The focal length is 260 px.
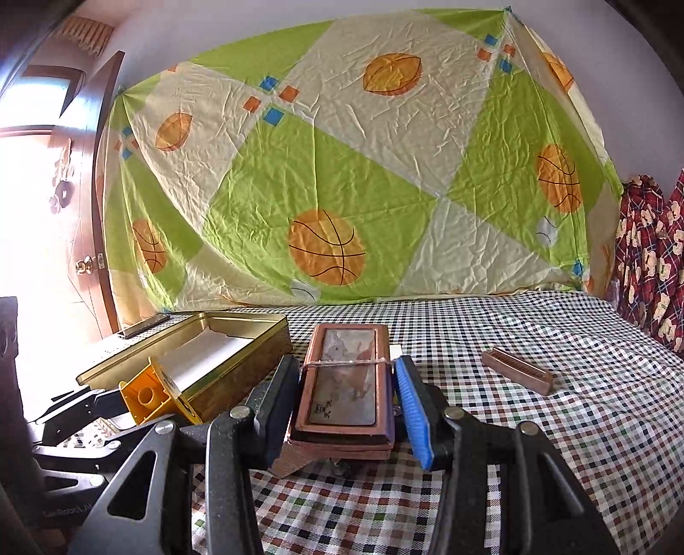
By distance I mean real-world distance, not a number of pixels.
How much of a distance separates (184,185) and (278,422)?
0.659m

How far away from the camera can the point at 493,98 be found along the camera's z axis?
382 mm

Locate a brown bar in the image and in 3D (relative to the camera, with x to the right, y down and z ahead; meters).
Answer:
(517, 372), at (0.183, 0.083, 0.226)

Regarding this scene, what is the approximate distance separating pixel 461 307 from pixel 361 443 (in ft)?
1.435

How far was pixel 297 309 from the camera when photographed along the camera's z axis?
22.63 inches

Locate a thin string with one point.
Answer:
(346, 363)

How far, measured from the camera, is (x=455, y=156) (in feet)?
1.434

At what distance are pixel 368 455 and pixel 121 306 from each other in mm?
906

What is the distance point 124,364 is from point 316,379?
0.353 m

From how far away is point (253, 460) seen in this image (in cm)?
6.3

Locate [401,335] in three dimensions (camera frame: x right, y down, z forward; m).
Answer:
(0.086, 0.064, 0.390)

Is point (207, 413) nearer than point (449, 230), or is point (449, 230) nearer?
point (207, 413)

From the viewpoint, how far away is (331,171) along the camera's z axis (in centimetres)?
48.0

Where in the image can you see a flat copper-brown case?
(346,384)

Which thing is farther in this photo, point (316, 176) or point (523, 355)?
point (316, 176)

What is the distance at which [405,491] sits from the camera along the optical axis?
0.136 metres

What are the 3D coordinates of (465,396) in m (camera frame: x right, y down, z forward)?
(0.120, 0.102, 0.228)

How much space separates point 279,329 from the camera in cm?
35.1

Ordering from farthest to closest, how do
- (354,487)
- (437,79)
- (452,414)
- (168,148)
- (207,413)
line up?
(168,148) > (437,79) > (207,413) > (354,487) > (452,414)

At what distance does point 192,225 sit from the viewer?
56.3cm
